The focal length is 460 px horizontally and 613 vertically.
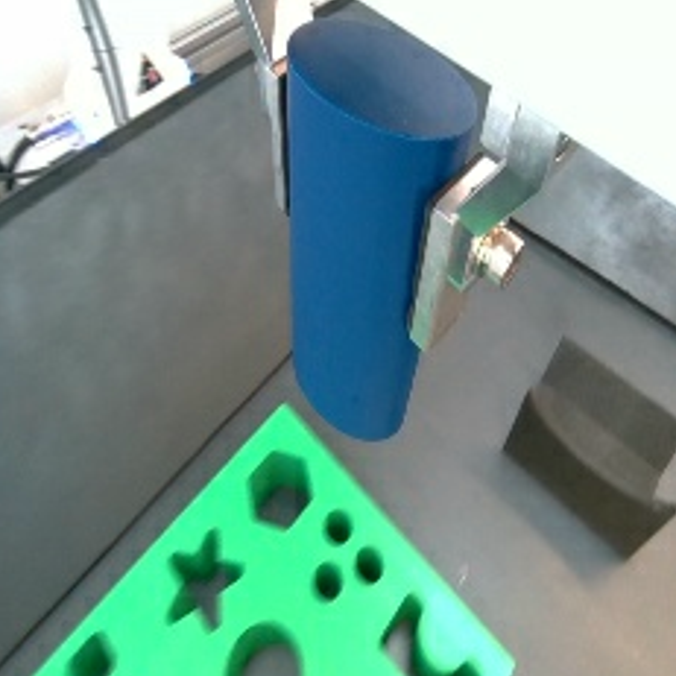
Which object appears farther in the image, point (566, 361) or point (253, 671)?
point (566, 361)

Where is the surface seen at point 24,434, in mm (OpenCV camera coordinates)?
(-246, 57, 353)

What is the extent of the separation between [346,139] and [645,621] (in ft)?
1.332

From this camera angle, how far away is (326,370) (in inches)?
6.40

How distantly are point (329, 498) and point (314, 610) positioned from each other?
6.4 cm

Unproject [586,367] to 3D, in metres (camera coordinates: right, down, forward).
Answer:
(0.242, 0.022, 0.446)

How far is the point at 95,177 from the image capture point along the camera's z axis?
1.266ft

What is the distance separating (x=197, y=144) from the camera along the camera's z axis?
17.07 inches

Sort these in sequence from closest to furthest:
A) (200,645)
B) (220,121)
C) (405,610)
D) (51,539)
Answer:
(200,645), (405,610), (51,539), (220,121)

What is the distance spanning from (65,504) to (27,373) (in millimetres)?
85

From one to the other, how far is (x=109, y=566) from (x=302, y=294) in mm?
331

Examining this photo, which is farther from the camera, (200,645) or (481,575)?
(481,575)

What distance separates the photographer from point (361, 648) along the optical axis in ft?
1.013

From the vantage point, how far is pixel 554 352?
0.460 m

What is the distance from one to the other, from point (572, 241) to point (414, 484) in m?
0.311

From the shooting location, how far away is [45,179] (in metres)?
0.373

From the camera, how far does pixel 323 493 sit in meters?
0.363

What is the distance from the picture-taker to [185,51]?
2.880 feet

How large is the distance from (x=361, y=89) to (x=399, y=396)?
84 mm

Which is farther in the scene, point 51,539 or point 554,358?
point 554,358

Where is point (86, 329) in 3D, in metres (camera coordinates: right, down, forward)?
(-0.210, -0.005, 0.379)

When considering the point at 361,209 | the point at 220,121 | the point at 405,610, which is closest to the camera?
the point at 361,209

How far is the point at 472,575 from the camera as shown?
381 millimetres
